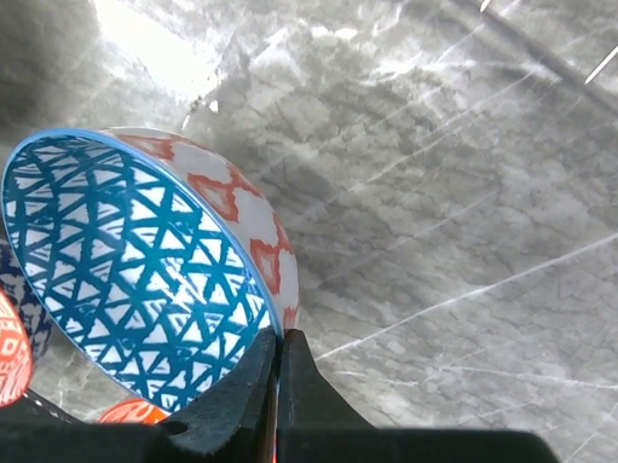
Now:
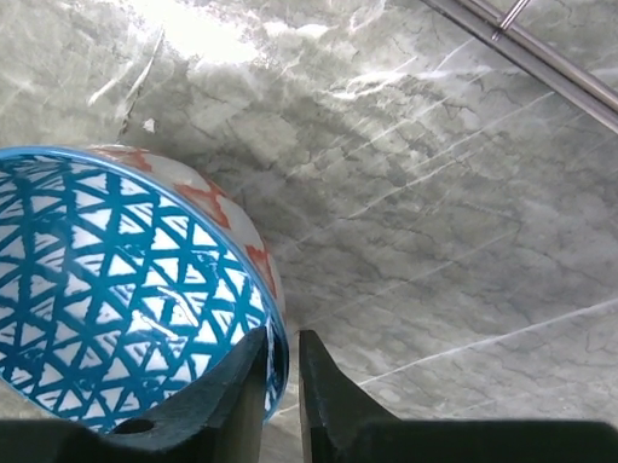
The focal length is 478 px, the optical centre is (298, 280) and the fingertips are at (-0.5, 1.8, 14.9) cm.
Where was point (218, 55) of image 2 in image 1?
[273, 51]
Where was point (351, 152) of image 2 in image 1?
[370, 128]
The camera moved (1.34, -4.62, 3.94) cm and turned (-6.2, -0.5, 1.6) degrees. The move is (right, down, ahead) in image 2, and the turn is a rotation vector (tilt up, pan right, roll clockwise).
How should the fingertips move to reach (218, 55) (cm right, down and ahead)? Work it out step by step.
Same point in image 1: (273, 51)
Lens distortion: small
With the camera's turn undone = (273, 51) rotated by (6.2, 0.5, -1.6) degrees = (268, -15)
Parallax in y = -15 - 55 = -70 px
Pixels from centre = -15 - 280 = -295 px
Depth = (focal length · move down - pixels from centre · move ahead) / parallax = (478 · (-4.62) - (-295) · 3.94) / (-70) = (-2208.36 - (-1162.3)) / (-70) = -1046.06 / (-70) = 14.9 cm
Right of the camera = (x - centre x) · depth / focal length = (218 - 298) · 14.9 / 478 = -2.5 cm
Down from the camera = (y - centre y) · depth / focal length = (55 - 280) · 14.9 / 478 = -7.0 cm
Offset = (right, down, depth) - fingertips = (-2.5, -7.0, 14.9) - (-0.5, 1.8, 14.9) = (-2.0, -8.8, 0.0) cm
Would closing now pinch that exact spot? no
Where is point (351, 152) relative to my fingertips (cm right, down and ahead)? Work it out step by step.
Same point in image 1: (370, 128)
Lens distortion: small
With the camera's turn undone = (370, 128) rotated by (6.2, 0.5, -1.6) degrees = (372, 66)
Parallax in y = 66 - 152 = -86 px
Pixels from centre = 66 - 280 = -214 px
Depth = (focal length · move down - pixels from centre · move ahead) / parallax = (478 · (-4.62) - (-214) · 3.94) / (-86) = (-2208.36 - (-843.16)) / (-86) = -1365.2 / (-86) = 15.9 cm
Right of the camera = (x - centre x) · depth / focal length = (351 - 298) · 15.9 / 478 = 1.8 cm
Down from the camera = (y - centre y) · depth / focal length = (152 - 280) · 15.9 / 478 = -4.3 cm
Offset = (right, down, depth) - fingertips = (1.8, -4.3, 15.9) - (-0.5, 1.8, 14.9) = (2.3, -6.1, 1.0) cm
Would closing now pinch that exact spot? no
